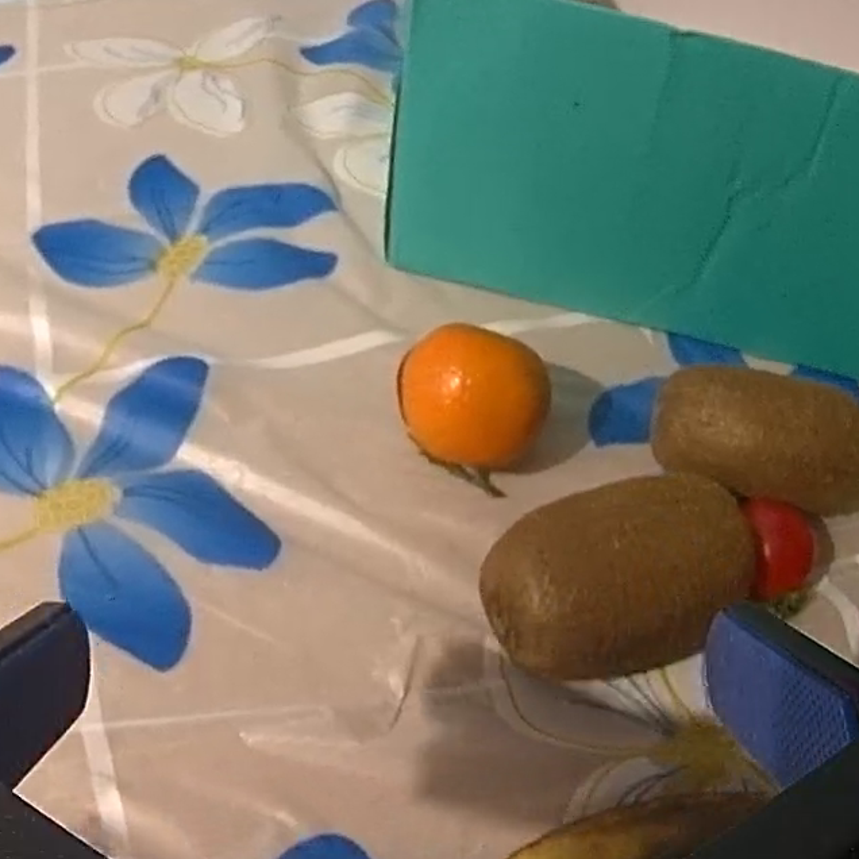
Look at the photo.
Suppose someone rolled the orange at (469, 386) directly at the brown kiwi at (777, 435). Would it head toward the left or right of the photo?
right
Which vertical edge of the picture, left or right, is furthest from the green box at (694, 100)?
left
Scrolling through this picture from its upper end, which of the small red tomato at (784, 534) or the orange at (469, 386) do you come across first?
the orange
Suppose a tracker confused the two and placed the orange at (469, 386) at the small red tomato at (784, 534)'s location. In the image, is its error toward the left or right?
right
